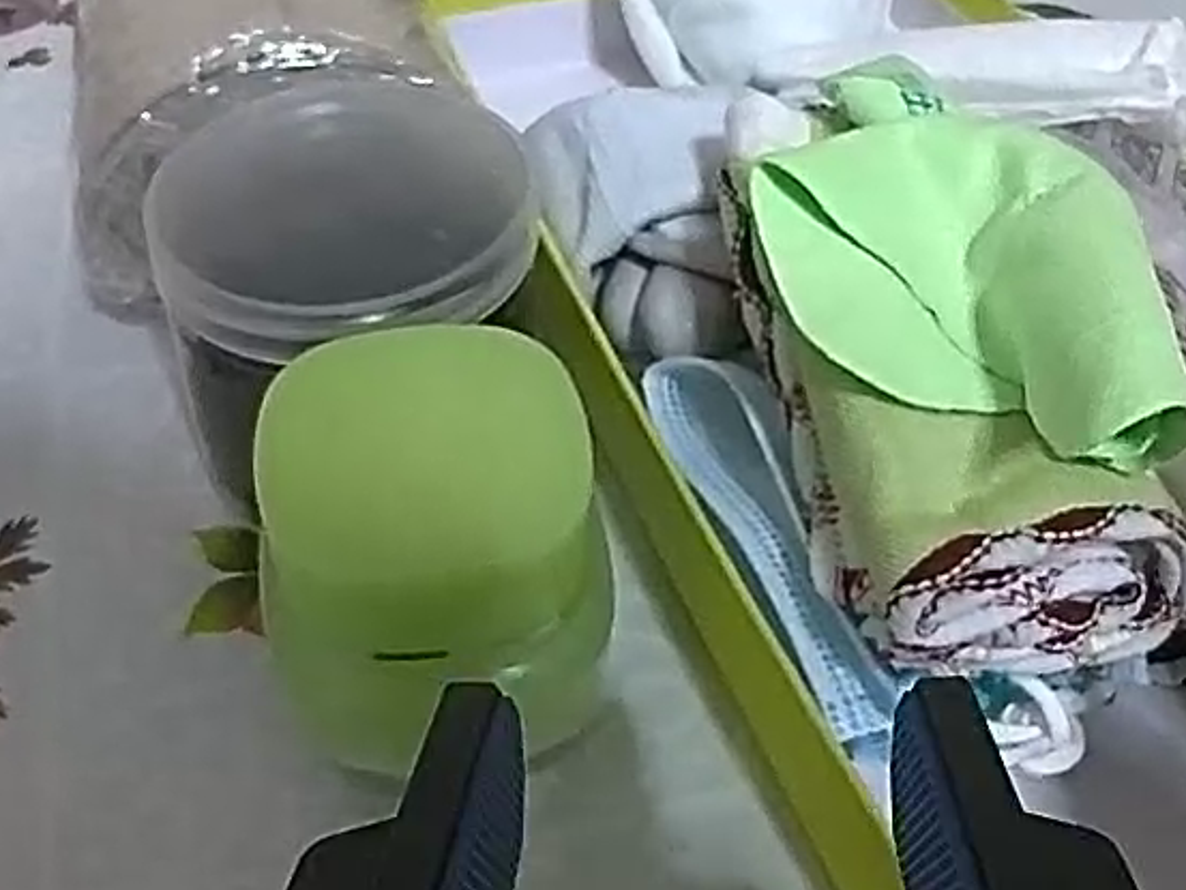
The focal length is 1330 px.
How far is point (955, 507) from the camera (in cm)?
17.8
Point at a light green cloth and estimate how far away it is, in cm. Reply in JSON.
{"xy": [955, 262], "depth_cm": 20.3}
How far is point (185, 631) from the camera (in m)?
0.222
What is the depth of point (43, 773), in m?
0.198
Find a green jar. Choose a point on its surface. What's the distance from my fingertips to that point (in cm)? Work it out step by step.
Where the fingertips would meet: at (694, 723), depth ≈ 13.1 cm
Green jar: at (432, 524), depth ≈ 17.1 cm
Forward = object depth − fingertip depth = 17.1 − 13.1 = 4.0 cm
Right of the fingertips ≈ -3.5 cm
Down from the fingertips ≈ -1.6 cm
Straight-line distance = √(forward² + right² + down²) = √(4.0² + (-3.5)² + (-1.6)²) = 5.6 cm
